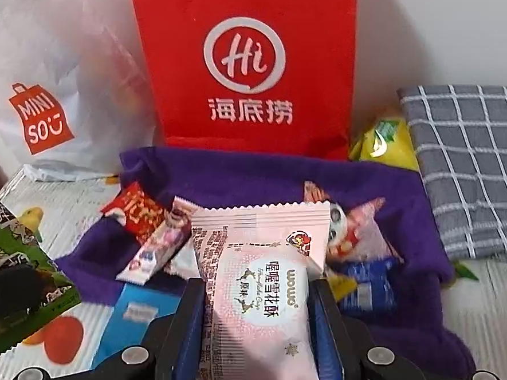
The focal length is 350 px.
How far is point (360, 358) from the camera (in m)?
0.076
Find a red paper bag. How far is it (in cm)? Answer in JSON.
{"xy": [251, 38], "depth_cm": 32.3}
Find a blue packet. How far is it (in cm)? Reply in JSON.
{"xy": [365, 281], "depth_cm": 28.8}
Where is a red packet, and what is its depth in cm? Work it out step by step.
Position in the image: (139, 213)
Edges: (123, 226), (151, 197)
Apparent size = sqrt((151 - 123)^2 + (226 - 197)^2) = 40 px
True size ≈ 4.3 cm
Depth = focal length * true size / apparent size = 350 * 4.3 / 40 = 37.6 cm
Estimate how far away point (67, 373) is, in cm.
25.2
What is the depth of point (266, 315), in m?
0.100
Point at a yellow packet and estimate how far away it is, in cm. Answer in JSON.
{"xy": [382, 145], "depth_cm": 39.6}
